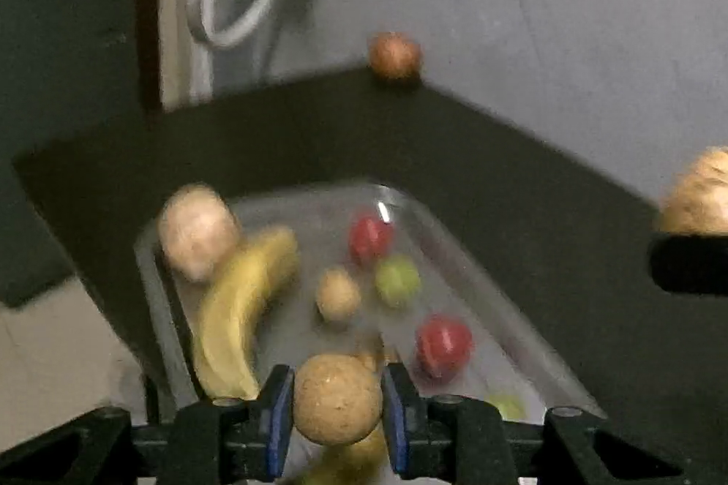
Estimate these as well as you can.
> The small tan round fruit at pixel x=337, y=399 is fixed. To meet it, should the brownish fruit at pixel x=394, y=56 go farther from the camera or closer to the camera? Reply with one of those two words.
closer
> In the wrist camera image, which vertical direction is the pale round fruit at pixel x=198, y=234 from the brownish fruit at pixel x=394, y=56? Reply with down or up.
down
> Is the banana located up or down from the brownish fruit at pixel x=394, y=56, as seen in the picture?
down
> Relative to where the pale round fruit at pixel x=198, y=234 is in the frame, is the small tan round fruit at pixel x=337, y=399 up or down?
down
